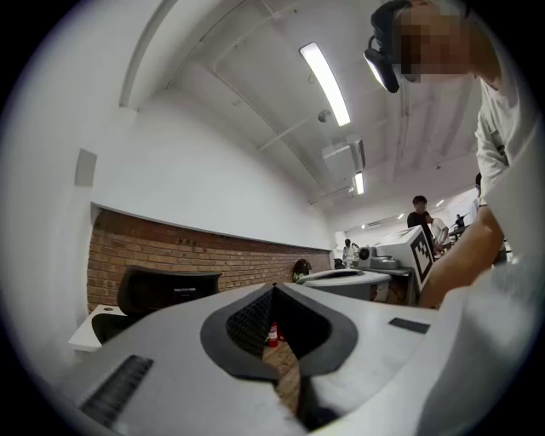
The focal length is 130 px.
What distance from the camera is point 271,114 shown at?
187.4 centimetres

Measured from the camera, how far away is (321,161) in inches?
116.18

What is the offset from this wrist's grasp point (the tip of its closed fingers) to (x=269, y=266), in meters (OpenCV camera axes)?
(-0.080, 0.716, 1.837)

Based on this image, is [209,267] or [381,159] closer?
[209,267]

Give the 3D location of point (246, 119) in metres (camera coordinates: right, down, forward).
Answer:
(-0.459, -1.649, 1.803)

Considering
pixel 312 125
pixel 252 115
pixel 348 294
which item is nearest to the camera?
pixel 348 294

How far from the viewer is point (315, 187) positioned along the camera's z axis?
3.698 metres

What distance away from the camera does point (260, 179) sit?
2.153 metres

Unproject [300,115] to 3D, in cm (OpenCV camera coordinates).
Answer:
(46.2, -183.1, 189.2)

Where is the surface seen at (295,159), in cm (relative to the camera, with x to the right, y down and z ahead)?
(49.0, -132.1, 270.8)

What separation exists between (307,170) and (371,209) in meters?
3.001

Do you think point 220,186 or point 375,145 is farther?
point 375,145

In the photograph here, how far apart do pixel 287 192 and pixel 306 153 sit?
102.3cm

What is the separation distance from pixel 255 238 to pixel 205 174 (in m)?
1.052

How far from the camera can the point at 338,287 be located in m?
0.104

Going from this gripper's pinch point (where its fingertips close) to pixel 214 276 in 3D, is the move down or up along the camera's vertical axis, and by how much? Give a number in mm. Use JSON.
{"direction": "down", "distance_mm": 160}

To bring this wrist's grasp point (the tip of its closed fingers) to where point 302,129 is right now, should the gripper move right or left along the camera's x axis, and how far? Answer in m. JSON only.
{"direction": "right", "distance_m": 0.551}

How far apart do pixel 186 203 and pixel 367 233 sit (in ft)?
17.959

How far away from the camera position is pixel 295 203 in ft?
9.830

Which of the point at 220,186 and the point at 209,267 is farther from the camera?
the point at 220,186

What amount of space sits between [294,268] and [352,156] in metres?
2.462

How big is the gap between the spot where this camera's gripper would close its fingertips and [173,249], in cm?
127.5

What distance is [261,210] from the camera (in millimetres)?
2010

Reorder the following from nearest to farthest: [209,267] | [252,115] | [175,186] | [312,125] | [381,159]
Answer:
[175,186], [209,267], [252,115], [312,125], [381,159]

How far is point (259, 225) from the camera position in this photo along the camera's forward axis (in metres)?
1.889

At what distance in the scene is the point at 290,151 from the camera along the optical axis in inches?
98.09

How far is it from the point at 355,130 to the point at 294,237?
2.634 meters
